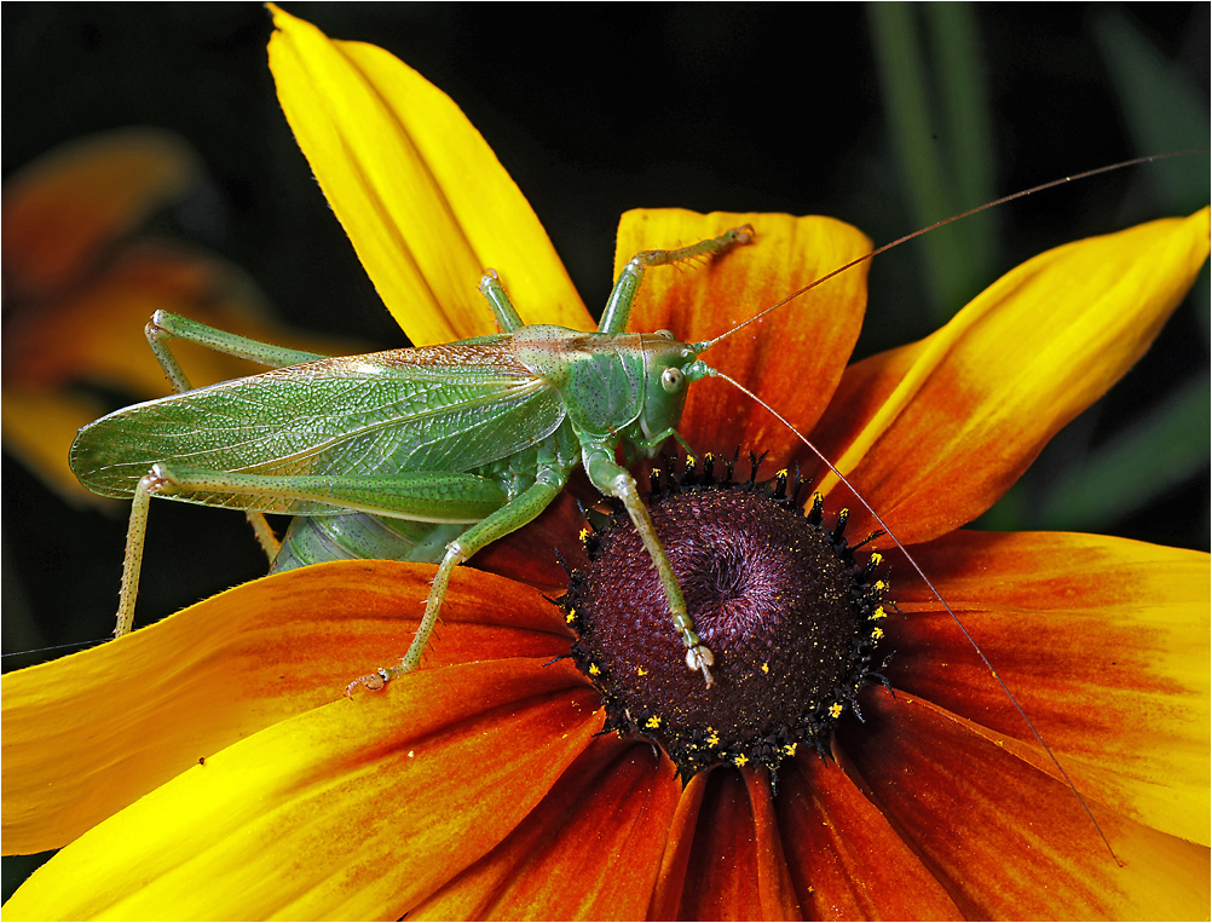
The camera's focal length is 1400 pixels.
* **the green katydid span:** 1.5 in
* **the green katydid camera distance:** 3.3 in
